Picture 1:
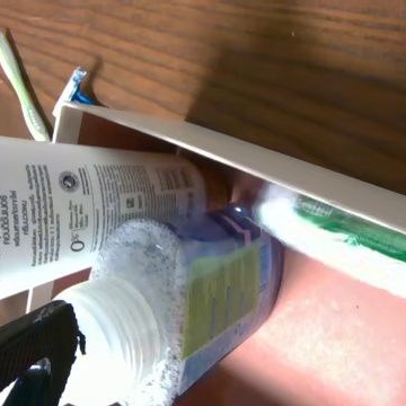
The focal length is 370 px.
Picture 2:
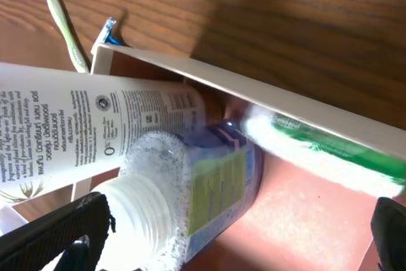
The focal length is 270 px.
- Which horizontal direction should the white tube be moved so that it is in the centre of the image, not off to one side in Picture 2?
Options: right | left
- right
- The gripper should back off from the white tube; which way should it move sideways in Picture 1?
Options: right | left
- right
